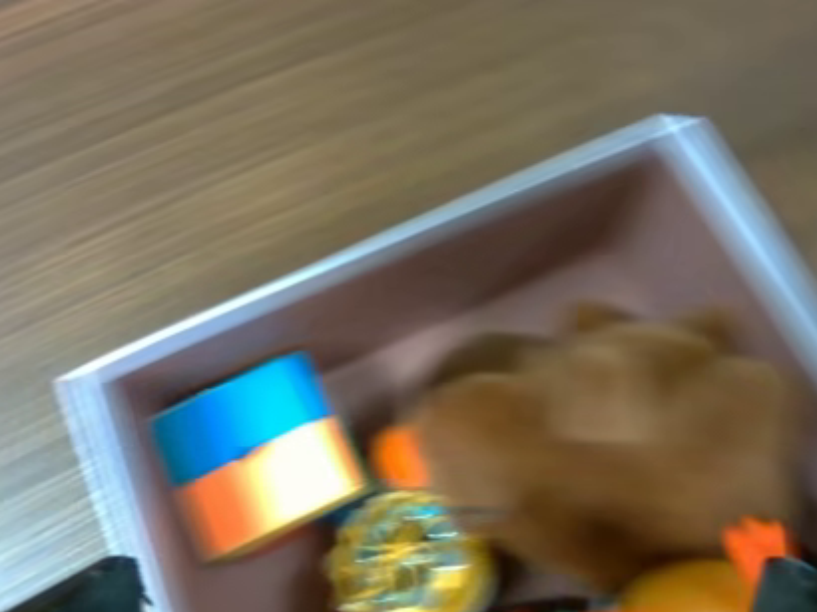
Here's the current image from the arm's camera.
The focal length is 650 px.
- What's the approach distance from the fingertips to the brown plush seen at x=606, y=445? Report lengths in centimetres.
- 7.7 cm.
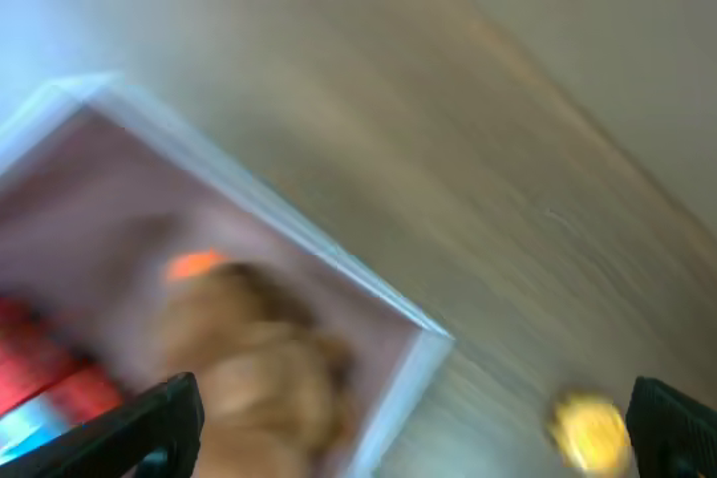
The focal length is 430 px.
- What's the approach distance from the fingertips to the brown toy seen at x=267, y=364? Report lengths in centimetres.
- 7.9 cm.
